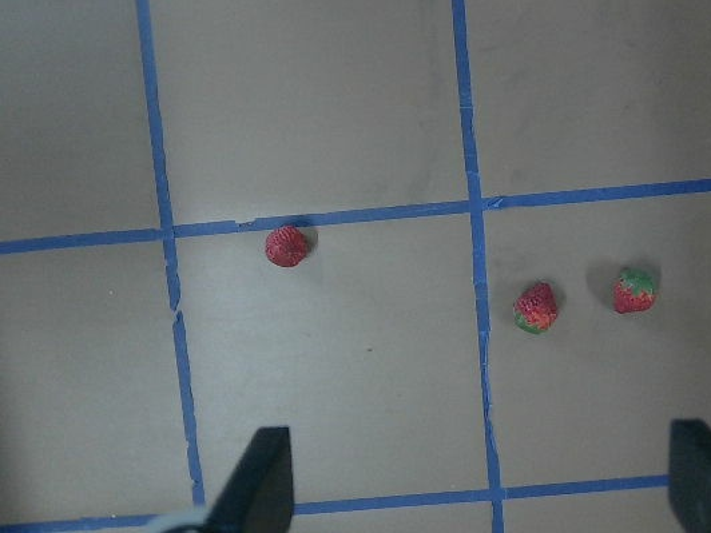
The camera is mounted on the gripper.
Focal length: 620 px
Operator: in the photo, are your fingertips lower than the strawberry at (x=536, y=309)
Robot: Yes.
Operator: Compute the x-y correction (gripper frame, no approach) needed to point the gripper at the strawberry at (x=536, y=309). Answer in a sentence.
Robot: The sideways and vertical offset from the gripper's axis to the strawberry at (x=536, y=309) is 65 mm to the right and 45 mm down.
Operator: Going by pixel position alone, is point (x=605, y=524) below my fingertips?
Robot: Yes.
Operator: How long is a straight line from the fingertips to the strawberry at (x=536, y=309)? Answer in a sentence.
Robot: Measured at the fingertips, my distance to the strawberry at (x=536, y=309) is 313 mm.
